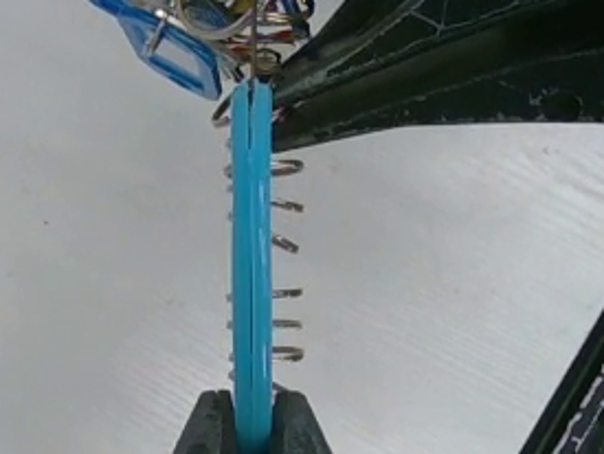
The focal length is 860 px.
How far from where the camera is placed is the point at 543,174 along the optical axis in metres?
0.433

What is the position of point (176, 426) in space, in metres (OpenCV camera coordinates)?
(-0.063, 0.101, 0.427)

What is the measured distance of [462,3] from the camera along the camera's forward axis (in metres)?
0.193

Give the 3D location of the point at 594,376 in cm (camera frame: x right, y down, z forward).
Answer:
(14.7, 7.6, 43.3)

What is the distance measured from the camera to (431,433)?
43.1cm

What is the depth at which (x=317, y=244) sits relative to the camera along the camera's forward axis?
429 mm

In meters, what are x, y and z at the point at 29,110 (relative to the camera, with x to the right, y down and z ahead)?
(-0.135, -0.057, 0.425)

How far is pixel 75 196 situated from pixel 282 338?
0.125 meters

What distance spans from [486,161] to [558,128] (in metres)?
0.039

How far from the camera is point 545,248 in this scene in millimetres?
433

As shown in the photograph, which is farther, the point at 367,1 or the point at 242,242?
the point at 367,1

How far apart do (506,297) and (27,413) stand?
249 millimetres

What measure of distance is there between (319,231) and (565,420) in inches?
6.17

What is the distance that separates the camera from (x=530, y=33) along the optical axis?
19.5 centimetres

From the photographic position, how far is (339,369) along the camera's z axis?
1.408 feet

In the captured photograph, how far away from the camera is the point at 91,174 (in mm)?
426

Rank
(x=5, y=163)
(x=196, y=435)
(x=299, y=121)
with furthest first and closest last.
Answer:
1. (x=5, y=163)
2. (x=299, y=121)
3. (x=196, y=435)

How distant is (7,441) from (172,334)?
101mm

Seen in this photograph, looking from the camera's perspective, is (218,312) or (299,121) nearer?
(299,121)

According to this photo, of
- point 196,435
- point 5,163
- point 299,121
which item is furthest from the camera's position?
point 5,163

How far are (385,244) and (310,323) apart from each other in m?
0.054

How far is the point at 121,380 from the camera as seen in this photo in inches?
16.76

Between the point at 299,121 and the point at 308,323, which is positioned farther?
the point at 308,323
